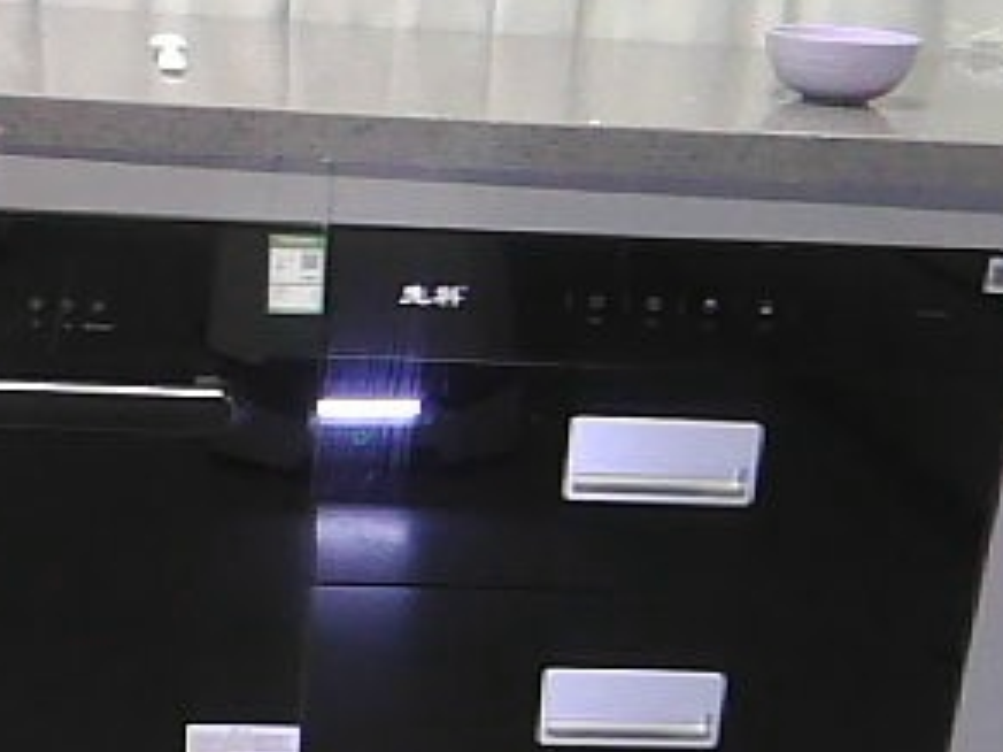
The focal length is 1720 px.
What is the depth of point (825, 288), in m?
1.394
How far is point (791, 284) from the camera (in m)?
1.391
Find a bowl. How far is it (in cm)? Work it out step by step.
Position in the image: (825, 60)
Opposite edges: (773, 63), (911, 63)
Size in the image = 911 − 773 = 138 px
Actual size ≈ 11.3 cm
Distance from the camera = focal length × actual size / size in the image = 1720 × 11.3 / 138 = 140.8 cm
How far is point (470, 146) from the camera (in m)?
1.317
